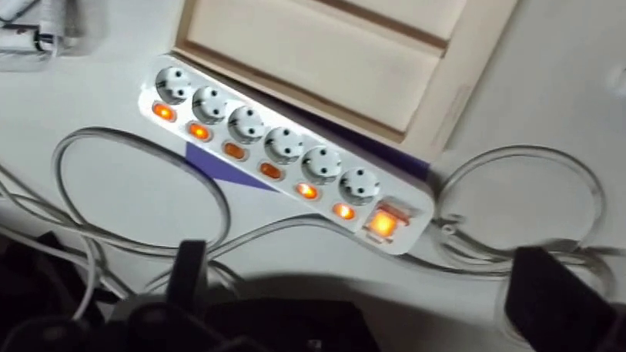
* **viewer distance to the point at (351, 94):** 56.7 centimetres.
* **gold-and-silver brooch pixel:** Gold-and-silver brooch not found.
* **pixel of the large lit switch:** (383, 223)
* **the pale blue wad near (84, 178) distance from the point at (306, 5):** Pale blue wad not found.
